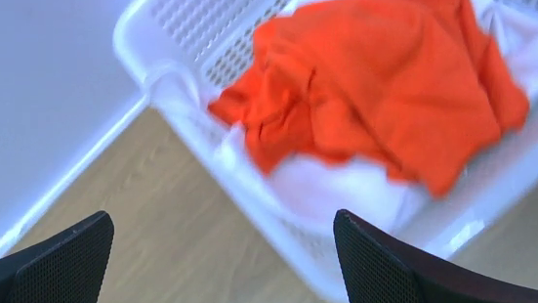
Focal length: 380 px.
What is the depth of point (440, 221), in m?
0.249
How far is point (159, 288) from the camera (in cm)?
40.6
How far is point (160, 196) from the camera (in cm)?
43.5
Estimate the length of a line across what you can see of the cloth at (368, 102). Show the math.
Actual size ≈ 17.6 cm
Opposite edges: (309, 4), (416, 181)
Size in the image = √((416 - 309)² + (181 - 4)²) = 207 px
